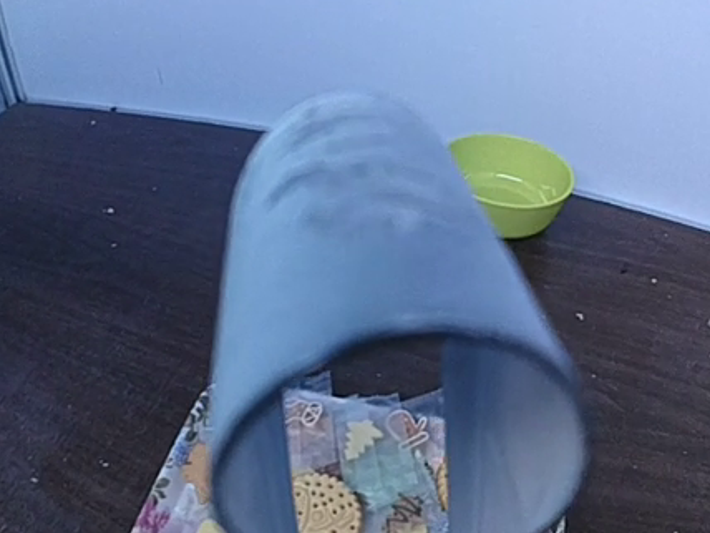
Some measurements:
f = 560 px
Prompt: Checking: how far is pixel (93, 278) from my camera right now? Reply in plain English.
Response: Pixel (93, 278) sits 42.1cm from the camera.

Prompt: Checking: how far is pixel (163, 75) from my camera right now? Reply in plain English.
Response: Pixel (163, 75) sits 62.9cm from the camera.

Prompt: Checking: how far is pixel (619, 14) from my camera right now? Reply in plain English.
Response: Pixel (619, 14) sits 41.1cm from the camera.

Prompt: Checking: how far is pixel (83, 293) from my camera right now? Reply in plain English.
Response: Pixel (83, 293) sits 40.8cm from the camera.

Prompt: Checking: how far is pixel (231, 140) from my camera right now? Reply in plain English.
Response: Pixel (231, 140) sits 57.8cm from the camera.

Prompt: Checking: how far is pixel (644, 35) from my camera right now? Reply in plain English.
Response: Pixel (644, 35) sits 41.4cm from the camera.

